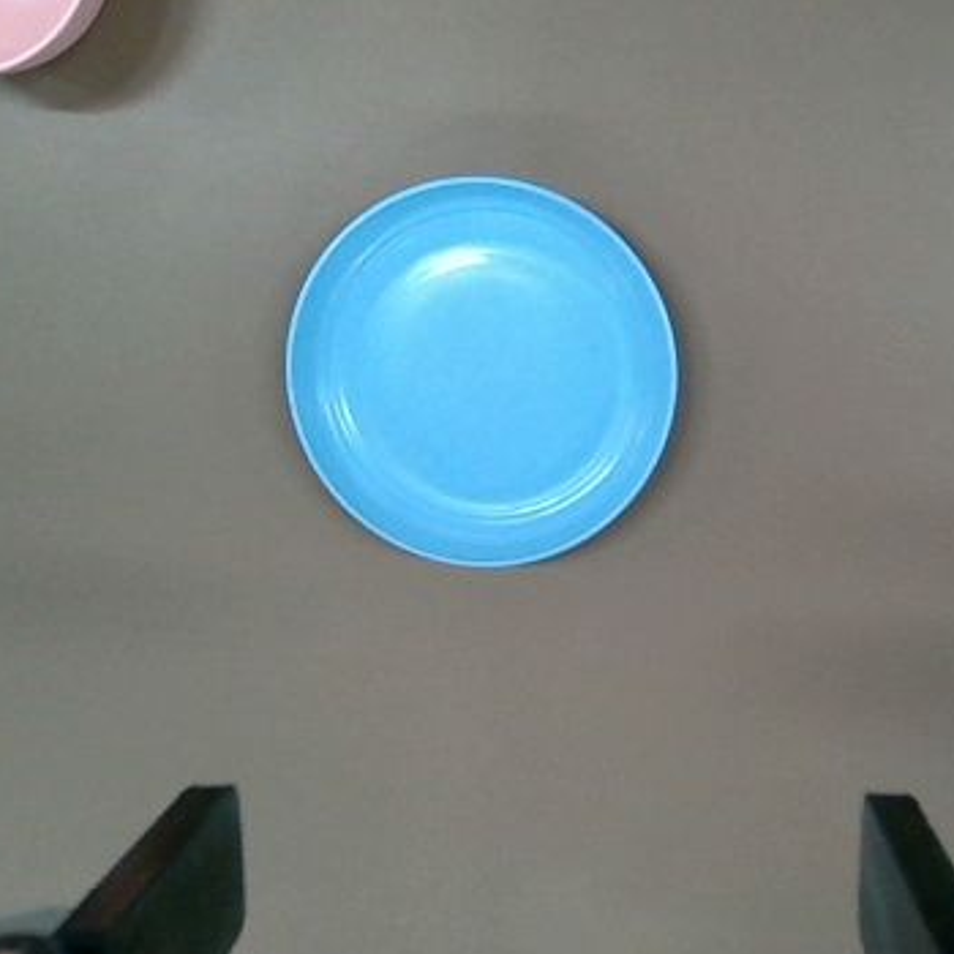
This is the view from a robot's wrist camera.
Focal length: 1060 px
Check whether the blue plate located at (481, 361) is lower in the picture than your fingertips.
no
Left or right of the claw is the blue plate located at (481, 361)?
left
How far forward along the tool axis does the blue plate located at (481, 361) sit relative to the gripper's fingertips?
~40.0 centimeters
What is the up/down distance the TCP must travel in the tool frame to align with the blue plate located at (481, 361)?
up: 5.3 centimeters
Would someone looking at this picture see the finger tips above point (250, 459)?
no
